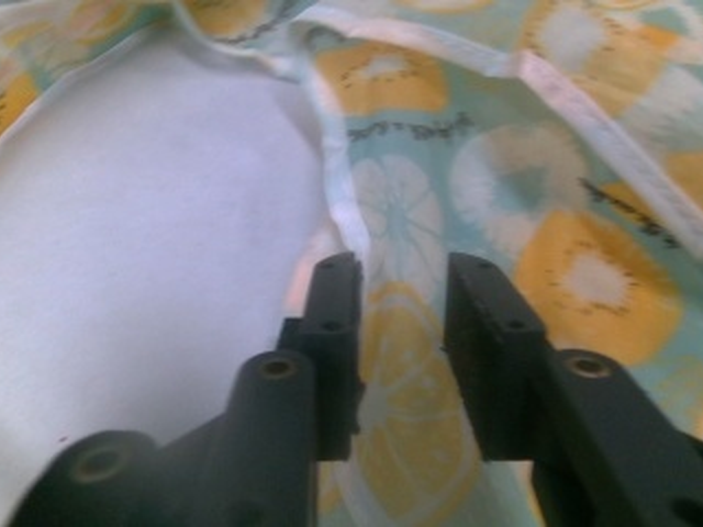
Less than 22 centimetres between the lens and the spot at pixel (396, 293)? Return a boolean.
true
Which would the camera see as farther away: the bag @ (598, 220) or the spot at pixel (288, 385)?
the bag @ (598, 220)
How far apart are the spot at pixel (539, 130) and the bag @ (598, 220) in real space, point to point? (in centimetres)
about 3 centimetres
